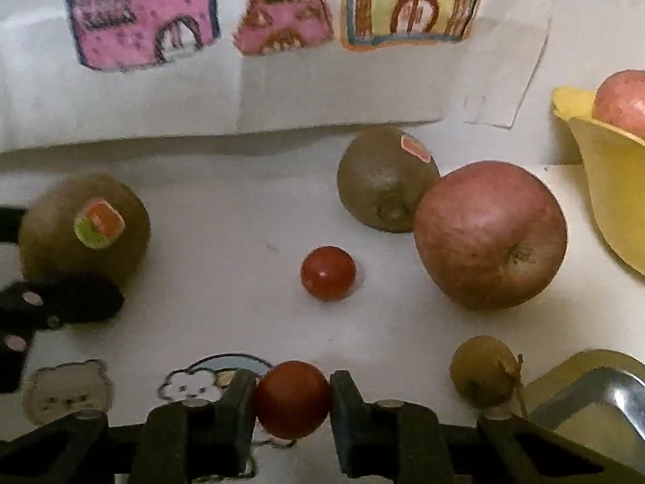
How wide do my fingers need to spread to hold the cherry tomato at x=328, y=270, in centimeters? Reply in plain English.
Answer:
To grasp the cherry tomato at x=328, y=270, the gripper must open about 2.5cm.
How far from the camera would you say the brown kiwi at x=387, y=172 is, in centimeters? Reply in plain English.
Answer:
The brown kiwi at x=387, y=172 is at a depth of 24.2cm.
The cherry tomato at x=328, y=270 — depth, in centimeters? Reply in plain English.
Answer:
The distance between the lens and the cherry tomato at x=328, y=270 is 22.0cm.
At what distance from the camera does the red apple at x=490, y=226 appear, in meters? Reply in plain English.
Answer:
The depth of the red apple at x=490, y=226 is 0.193m.
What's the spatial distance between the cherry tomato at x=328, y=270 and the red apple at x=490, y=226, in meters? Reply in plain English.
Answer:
Between the cherry tomato at x=328, y=270 and the red apple at x=490, y=226, the distance is 0.074m.
